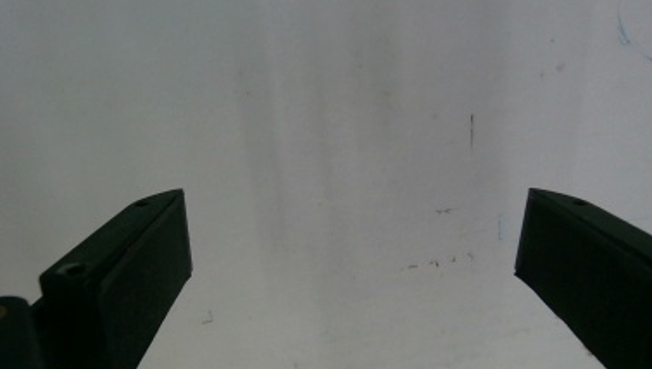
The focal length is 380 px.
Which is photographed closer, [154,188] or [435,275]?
[154,188]

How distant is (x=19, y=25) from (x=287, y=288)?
0.157 metres

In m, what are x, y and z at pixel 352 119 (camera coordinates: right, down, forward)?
(0.011, -0.028, 0.162)

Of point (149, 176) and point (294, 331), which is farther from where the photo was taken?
point (294, 331)

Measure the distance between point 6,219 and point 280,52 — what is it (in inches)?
5.66

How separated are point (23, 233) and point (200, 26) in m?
0.124

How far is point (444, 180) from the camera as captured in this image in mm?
173

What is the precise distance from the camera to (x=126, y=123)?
0.512 feet

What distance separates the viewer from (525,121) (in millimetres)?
168

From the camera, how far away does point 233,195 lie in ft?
0.552

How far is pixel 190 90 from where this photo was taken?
15.4 cm

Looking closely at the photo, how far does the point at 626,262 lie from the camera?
0.212ft

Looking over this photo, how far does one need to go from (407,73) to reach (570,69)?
0.233ft

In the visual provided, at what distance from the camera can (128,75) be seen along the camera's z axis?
151 mm

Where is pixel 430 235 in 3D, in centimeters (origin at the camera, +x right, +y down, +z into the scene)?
(5.0, 2.4, 18.1)

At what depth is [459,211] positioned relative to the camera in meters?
0.178

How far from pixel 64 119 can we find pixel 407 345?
0.638 ft

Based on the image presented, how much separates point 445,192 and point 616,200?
0.085m

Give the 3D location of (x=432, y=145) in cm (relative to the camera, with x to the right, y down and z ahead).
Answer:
(4.7, -1.7, 16.8)

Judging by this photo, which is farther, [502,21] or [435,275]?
[435,275]

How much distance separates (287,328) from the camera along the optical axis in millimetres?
190
